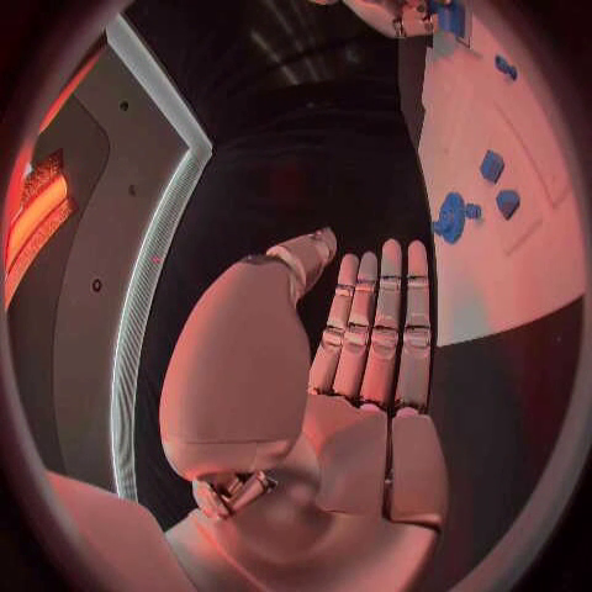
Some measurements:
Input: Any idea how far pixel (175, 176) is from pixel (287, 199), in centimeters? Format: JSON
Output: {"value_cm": 123.9}
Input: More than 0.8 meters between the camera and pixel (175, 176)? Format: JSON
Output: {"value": true}
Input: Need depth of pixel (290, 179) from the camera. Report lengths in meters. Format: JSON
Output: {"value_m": 0.875}
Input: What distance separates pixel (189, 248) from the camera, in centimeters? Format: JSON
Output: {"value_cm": 105.0}
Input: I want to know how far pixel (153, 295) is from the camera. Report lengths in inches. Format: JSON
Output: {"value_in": 42.0}
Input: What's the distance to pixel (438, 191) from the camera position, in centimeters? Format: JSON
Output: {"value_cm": 21.9}
